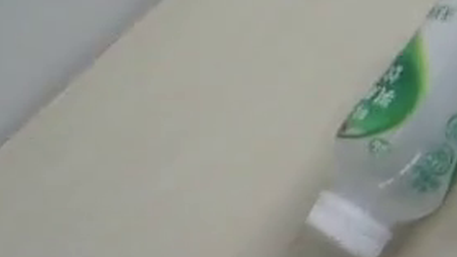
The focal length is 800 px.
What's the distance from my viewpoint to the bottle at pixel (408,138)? 37.8 cm
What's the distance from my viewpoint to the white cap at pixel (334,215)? 38.6 cm
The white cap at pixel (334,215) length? 4.0 cm
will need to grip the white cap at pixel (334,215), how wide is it 2.0 cm
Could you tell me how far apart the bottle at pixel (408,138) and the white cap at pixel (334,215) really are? 5.1 cm
